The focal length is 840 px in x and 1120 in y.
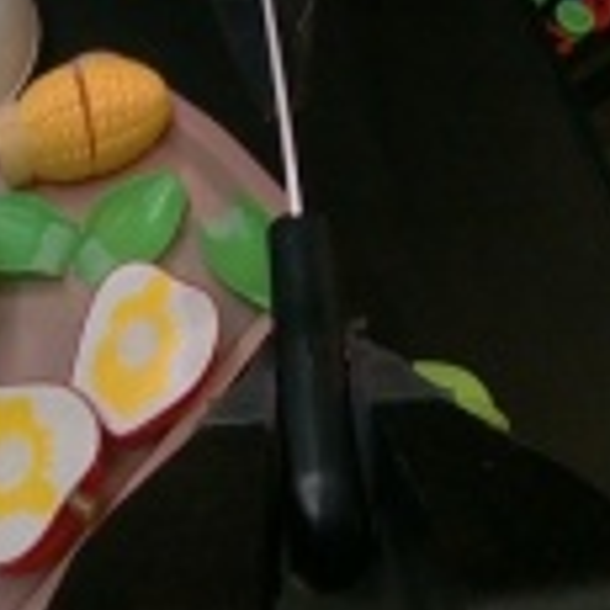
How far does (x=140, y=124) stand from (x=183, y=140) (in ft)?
0.08

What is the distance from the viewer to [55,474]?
0.27 m

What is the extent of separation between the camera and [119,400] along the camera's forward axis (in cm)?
28.8

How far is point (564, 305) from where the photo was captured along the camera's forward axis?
14.13 inches

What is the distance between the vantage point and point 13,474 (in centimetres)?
26.7

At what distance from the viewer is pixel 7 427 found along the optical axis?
27.5cm

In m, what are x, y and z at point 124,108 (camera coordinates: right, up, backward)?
(-0.076, 0.062, -0.346)

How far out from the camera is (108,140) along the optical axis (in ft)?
1.13

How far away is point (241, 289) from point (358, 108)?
10.8 centimetres

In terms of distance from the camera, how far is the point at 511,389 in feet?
1.10

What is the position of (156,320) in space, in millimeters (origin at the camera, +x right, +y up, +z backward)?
(-54, -4, -302)

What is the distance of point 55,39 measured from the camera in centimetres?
40.0

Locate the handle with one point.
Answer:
(310, 448)
